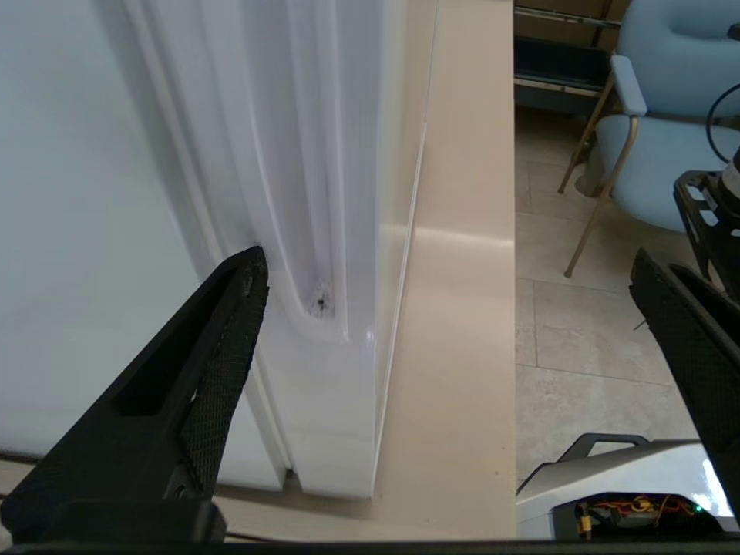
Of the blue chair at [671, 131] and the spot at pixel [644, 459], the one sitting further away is the blue chair at [671, 131].
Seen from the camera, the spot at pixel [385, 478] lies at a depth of thirty centimetres.
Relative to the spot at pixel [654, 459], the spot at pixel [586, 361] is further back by fifty-one centimetres.
